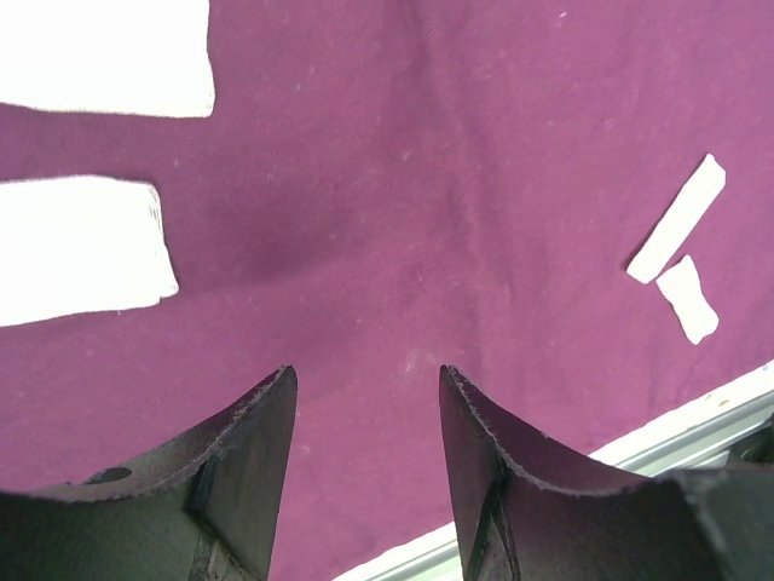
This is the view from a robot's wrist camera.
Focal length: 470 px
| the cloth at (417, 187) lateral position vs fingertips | Right by 1.8 centimetres. |
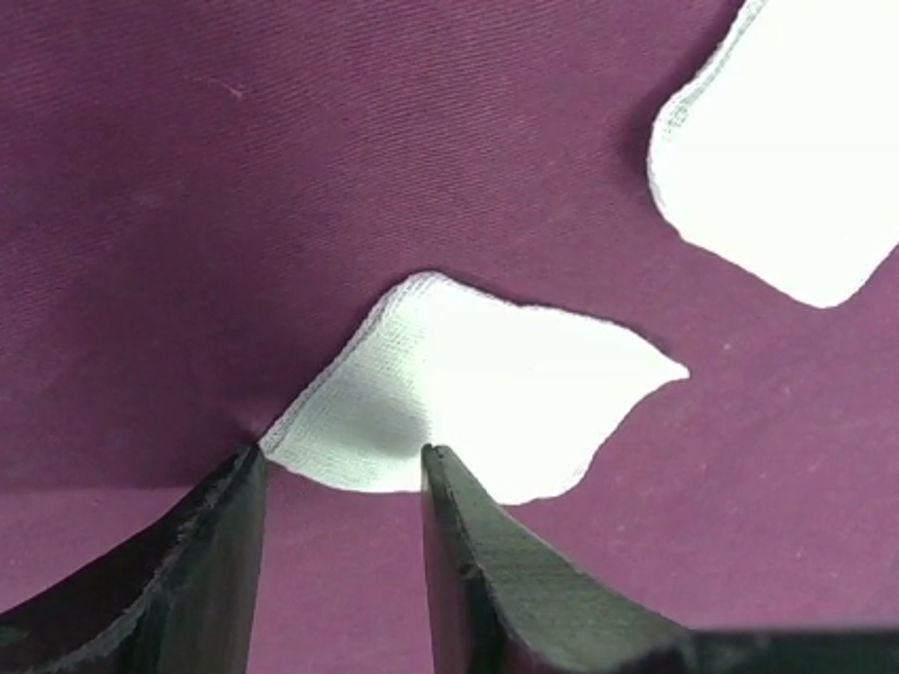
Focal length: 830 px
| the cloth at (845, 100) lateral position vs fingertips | Right by 8.0 centimetres. |
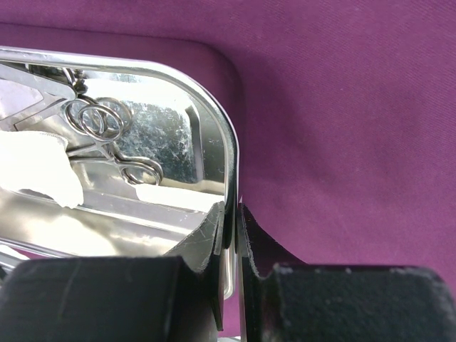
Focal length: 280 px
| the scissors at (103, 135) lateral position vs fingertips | Left by 7.6 centimetres. |
